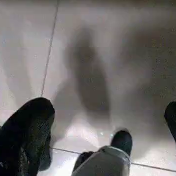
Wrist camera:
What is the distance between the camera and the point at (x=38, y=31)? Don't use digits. Twenty-nine inches
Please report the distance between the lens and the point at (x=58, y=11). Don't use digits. Twenty-nine inches
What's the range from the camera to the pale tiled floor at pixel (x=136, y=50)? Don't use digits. Twenty-five inches
